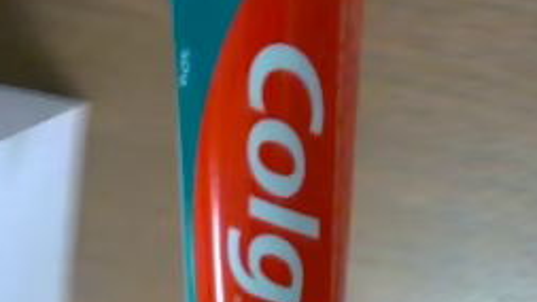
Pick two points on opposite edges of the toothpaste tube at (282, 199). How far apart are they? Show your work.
Physical size ~ 1.7 cm
Edge pixels: (183, 199), (349, 199)
Size in the image = 349 - 183 = 166 px
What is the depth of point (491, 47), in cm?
21.1
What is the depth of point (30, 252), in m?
0.207
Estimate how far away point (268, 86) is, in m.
0.065
